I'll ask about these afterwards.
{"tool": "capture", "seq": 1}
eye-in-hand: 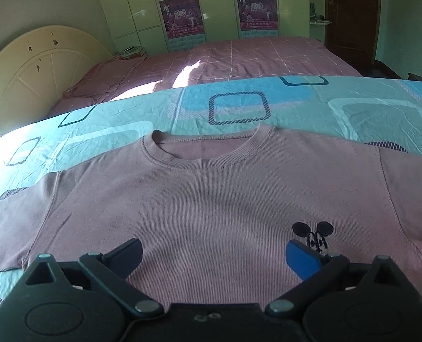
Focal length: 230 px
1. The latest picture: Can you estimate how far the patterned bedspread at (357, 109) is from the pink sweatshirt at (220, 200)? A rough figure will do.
around 31 cm
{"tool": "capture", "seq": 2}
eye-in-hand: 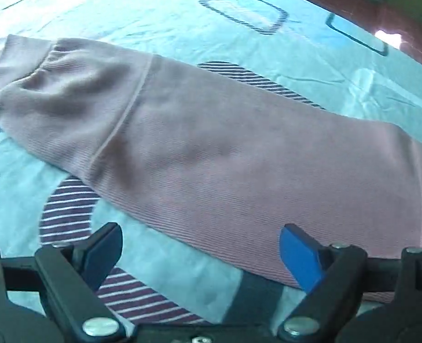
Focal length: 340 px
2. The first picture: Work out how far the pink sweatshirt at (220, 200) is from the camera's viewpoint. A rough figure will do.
around 26 cm
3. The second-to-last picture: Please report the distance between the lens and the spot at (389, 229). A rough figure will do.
around 19 cm
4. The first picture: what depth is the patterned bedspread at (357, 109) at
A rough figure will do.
around 34 cm
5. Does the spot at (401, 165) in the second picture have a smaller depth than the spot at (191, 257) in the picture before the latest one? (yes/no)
no
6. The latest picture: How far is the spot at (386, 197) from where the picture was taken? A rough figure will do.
around 25 cm
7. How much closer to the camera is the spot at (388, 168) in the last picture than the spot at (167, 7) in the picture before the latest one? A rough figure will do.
154 cm
